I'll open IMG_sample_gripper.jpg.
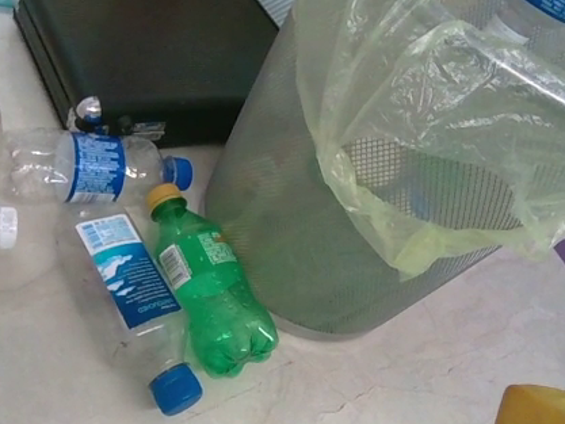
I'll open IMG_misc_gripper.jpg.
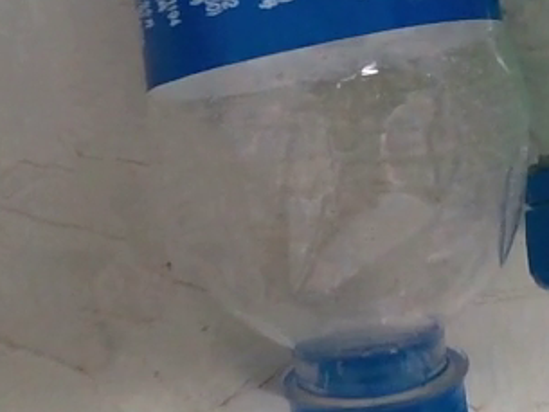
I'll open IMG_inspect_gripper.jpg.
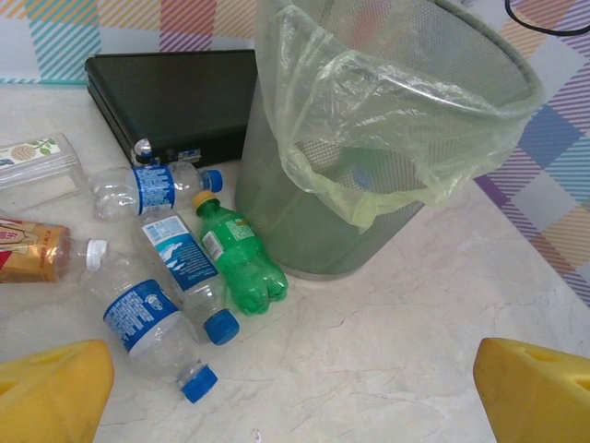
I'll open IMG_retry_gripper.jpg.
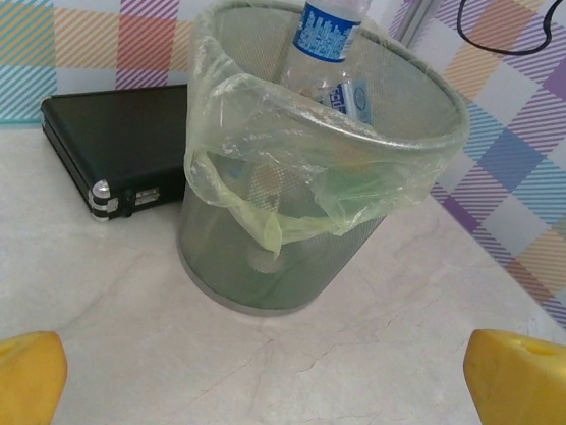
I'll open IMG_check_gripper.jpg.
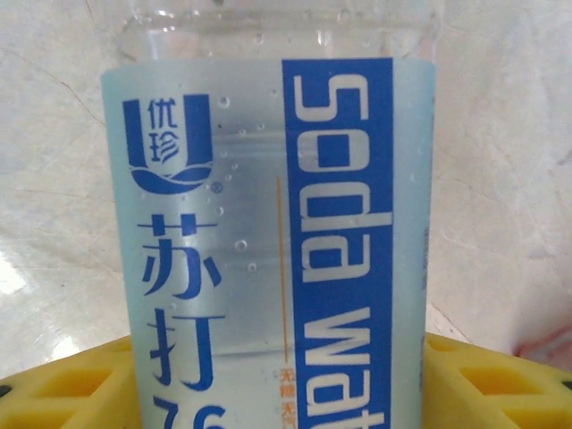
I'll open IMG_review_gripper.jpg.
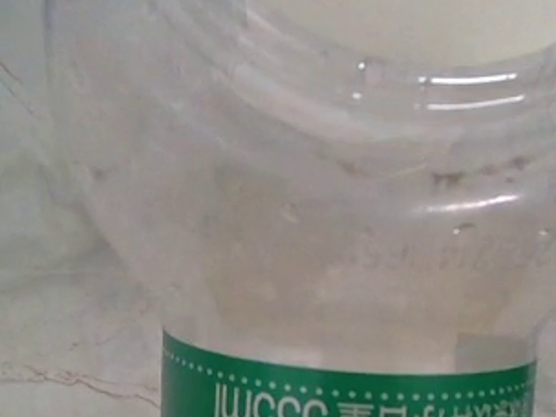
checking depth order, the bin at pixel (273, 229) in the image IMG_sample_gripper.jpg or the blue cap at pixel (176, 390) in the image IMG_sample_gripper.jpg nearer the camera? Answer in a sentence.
Between the bin at pixel (273, 229) in the image IMG_sample_gripper.jpg and the blue cap at pixel (176, 390) in the image IMG_sample_gripper.jpg, the one that comes first in depth is the blue cap.

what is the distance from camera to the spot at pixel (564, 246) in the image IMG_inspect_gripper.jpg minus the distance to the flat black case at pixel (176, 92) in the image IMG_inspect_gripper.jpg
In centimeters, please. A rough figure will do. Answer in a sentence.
Along the viewing axis, the spot at pixel (564, 246) in the image IMG_inspect_gripper.jpg lies beyond the flat black case at pixel (176, 92) in the image IMG_inspect_gripper.jpg by 18 centimetres.

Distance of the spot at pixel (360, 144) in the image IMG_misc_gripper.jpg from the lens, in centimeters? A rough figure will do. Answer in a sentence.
From the lens, the spot at pixel (360, 144) in the image IMG_misc_gripper.jpg is about 10 centimetres away.

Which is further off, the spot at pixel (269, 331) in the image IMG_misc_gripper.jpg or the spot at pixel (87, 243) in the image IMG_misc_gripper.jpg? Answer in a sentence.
When the spot at pixel (269, 331) in the image IMG_misc_gripper.jpg and the spot at pixel (87, 243) in the image IMG_misc_gripper.jpg are compared by camera distance, the farther is the spot at pixel (87, 243) in the image IMG_misc_gripper.jpg.

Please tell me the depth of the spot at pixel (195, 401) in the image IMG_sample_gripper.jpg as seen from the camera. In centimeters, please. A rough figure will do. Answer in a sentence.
The camera sees the spot at pixel (195, 401) in the image IMG_sample_gripper.jpg at a depth of 35 centimetres.

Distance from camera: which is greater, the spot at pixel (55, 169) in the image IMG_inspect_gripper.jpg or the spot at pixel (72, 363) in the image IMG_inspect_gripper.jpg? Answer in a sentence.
Comparing the spot at pixel (72, 363) in the image IMG_inspect_gripper.jpg and the spot at pixel (55, 169) in the image IMG_inspect_gripper.jpg, the more distant object is the spot at pixel (55, 169) in the image IMG_inspect_gripper.jpg.

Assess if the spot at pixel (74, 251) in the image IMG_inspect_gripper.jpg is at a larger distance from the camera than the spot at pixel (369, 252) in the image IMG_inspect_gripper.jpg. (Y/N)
N.

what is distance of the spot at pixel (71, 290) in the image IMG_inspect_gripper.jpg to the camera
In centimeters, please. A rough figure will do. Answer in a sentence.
The camera's distance to the spot at pixel (71, 290) in the image IMG_inspect_gripper.jpg comes out to 36 centimetres.

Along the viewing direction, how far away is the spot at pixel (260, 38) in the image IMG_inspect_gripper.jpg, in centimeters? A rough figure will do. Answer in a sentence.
The photo places the spot at pixel (260, 38) in the image IMG_inspect_gripper.jpg at a depth of 29 centimetres.

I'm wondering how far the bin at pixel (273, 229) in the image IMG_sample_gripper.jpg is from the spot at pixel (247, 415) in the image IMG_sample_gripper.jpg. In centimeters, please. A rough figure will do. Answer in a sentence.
The 3D distance between the spot at pixel (247, 415) in the image IMG_sample_gripper.jpg and the bin at pixel (273, 229) in the image IMG_sample_gripper.jpg comes to 14 centimetres.

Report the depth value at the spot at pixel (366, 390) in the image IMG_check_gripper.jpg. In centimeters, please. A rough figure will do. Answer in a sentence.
The distance from the camera to the spot at pixel (366, 390) in the image IMG_check_gripper.jpg is 5 centimetres.

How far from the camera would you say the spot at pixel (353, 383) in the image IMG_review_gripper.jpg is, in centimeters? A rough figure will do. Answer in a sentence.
Seen from the camera, the spot at pixel (353, 383) in the image IMG_review_gripper.jpg lies at a depth of 4 centimetres.

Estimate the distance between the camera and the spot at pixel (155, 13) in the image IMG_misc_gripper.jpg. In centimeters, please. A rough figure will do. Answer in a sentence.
The z-distance from the camera to the spot at pixel (155, 13) in the image IMG_misc_gripper.jpg is 10 centimetres.

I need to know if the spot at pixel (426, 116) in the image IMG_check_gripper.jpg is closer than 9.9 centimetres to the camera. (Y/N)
Y.

